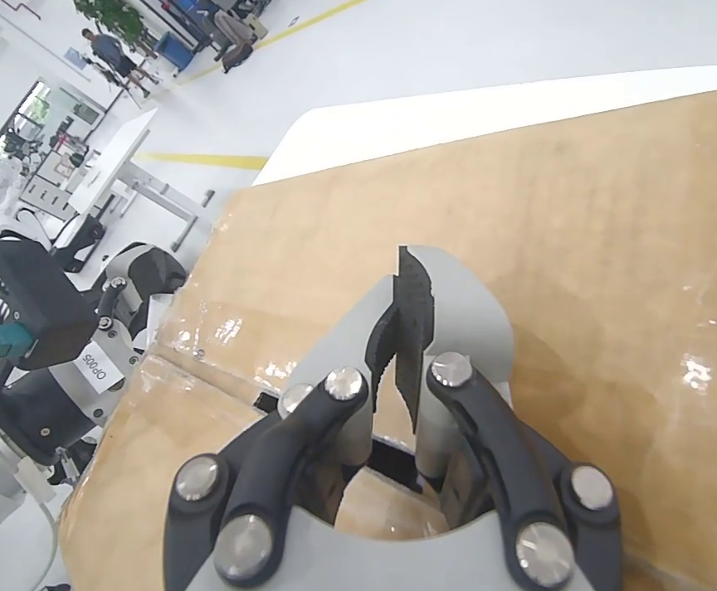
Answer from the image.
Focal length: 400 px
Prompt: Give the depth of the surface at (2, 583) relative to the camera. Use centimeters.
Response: Approx. 226.1 centimeters.

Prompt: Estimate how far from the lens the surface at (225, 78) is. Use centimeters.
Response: Approx. 375.7 centimeters.

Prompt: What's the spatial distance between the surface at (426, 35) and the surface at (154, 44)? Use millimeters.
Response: Approx. 5246 millimeters.

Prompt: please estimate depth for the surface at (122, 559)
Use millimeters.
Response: Approx. 200 millimeters.

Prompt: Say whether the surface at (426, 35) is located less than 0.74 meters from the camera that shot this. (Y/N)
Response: N.

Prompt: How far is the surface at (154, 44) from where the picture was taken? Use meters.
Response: Approx. 5.414 meters.

